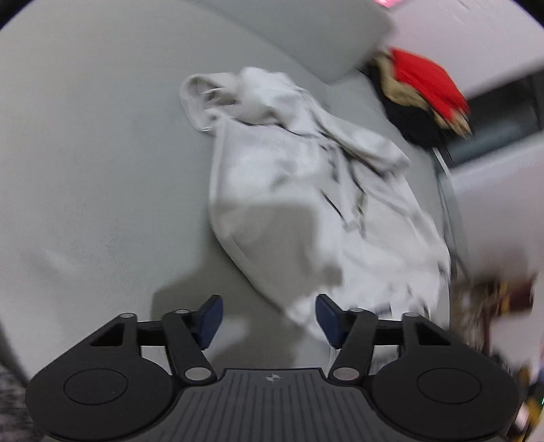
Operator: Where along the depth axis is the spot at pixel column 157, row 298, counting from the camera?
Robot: ~14.6cm
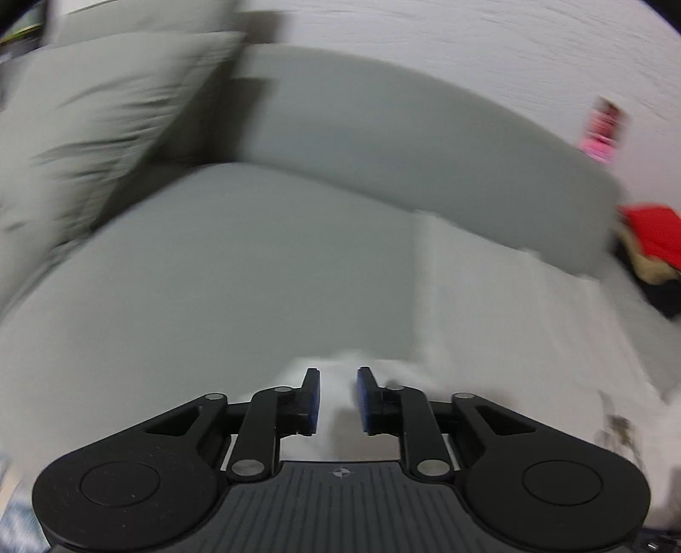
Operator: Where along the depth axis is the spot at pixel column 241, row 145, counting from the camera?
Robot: ~56.5cm
